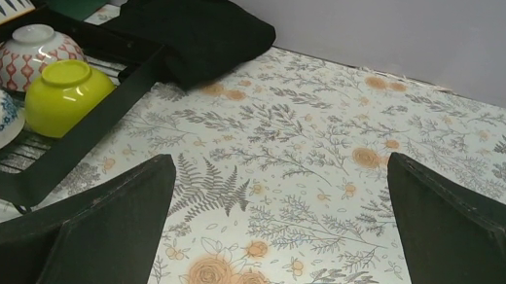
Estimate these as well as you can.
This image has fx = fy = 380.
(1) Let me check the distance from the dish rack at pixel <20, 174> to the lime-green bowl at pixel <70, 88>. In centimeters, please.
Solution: 12.4 cm
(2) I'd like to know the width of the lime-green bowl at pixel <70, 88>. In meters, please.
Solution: 0.093 m
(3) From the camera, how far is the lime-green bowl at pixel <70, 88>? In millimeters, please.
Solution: 436 mm
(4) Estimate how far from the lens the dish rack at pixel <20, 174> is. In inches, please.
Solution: 13.6 in
